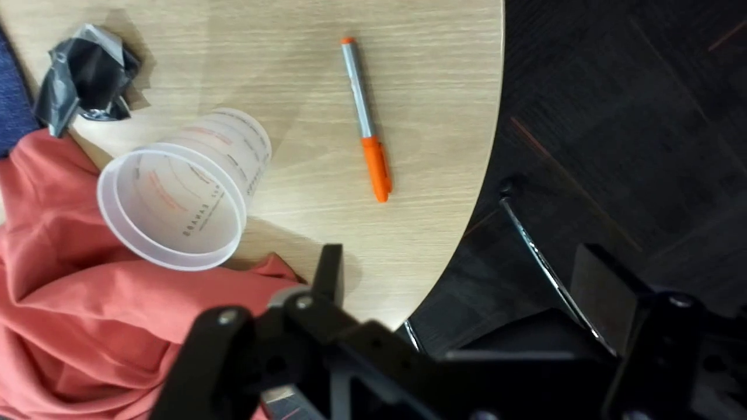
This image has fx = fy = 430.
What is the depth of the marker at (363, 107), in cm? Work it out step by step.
Actual size ≈ 13.7 cm
Endpoints: (346, 38), (386, 200)
Size in pixels = √((386 - 346)² + (200 - 38)²) = 167 px
Distance from the camera = focal length · actual size / size in pixels = 430 · 13.7 / 167 = 35.3 cm
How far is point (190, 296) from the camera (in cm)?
39.1
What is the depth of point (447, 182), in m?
0.376
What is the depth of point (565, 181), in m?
1.163
